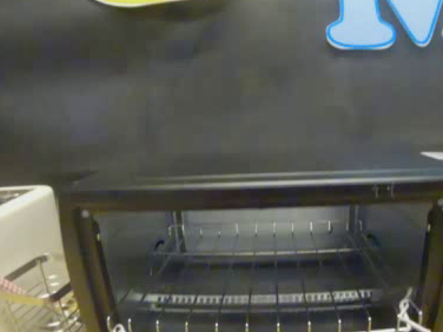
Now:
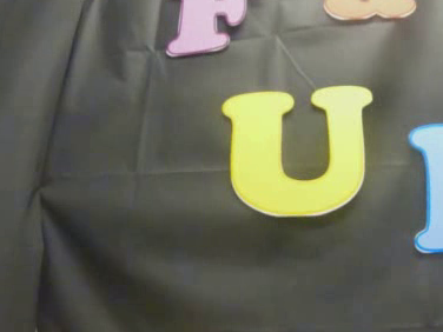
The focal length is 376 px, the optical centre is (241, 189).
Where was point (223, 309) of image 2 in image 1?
[73, 136]
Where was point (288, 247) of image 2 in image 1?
[153, 48]
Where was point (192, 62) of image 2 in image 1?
out of view
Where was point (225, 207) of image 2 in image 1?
[72, 11]
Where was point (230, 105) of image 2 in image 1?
out of view
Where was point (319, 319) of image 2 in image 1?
[200, 147]
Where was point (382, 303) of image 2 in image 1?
[286, 119]
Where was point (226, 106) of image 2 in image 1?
out of view
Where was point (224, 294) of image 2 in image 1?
[73, 127]
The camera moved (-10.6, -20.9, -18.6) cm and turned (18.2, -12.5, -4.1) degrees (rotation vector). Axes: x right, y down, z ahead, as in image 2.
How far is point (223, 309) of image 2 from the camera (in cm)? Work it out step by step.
Same point in image 1: (73, 136)
Lens distortion: too large to triangulate
Estimated depth ≈ 81.6 cm
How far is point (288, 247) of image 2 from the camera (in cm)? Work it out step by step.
Same point in image 1: (153, 48)
Lens distortion: too large to triangulate
Estimated depth ≈ 80.6 cm
